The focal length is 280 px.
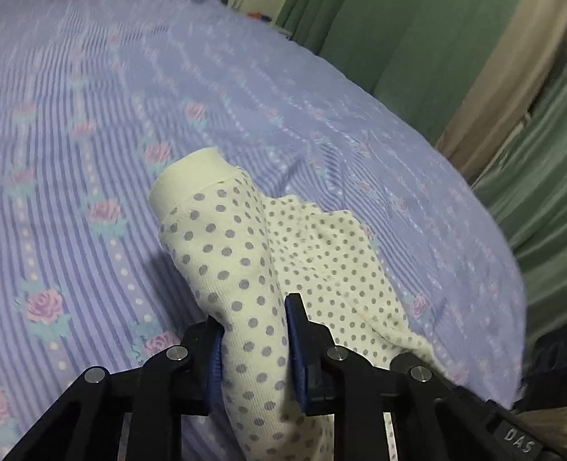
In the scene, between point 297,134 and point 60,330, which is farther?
point 297,134

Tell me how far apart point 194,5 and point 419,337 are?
3.139ft

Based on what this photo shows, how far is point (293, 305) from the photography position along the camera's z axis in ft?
0.33

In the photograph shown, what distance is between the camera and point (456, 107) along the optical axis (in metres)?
1.06

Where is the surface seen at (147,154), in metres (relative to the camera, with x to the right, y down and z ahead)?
(-0.097, -0.055, 0.176)

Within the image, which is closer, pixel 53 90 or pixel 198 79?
pixel 53 90

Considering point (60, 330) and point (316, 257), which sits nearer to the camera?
point (60, 330)

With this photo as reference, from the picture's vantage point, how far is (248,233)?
0.10 meters

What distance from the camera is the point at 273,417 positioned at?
77 mm

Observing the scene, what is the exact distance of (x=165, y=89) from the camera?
23.1 cm

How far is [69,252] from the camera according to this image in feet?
0.37

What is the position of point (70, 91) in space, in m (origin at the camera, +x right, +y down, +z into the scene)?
(-0.188, -0.128, 0.168)

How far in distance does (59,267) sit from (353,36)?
5.691 ft

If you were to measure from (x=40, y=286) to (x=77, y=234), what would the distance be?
3.8cm

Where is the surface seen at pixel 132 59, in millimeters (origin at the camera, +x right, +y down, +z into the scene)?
(-173, -204, 242)

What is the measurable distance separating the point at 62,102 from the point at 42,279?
162 mm

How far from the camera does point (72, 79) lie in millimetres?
177

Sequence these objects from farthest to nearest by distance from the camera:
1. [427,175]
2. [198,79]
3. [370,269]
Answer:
[427,175] → [198,79] → [370,269]

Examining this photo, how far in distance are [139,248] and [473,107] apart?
140.2 centimetres

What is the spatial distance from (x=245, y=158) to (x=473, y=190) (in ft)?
4.20

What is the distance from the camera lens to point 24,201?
0.11 m

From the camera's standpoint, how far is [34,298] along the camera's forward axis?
0.09m

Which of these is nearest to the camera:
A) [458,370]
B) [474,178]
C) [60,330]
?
[60,330]
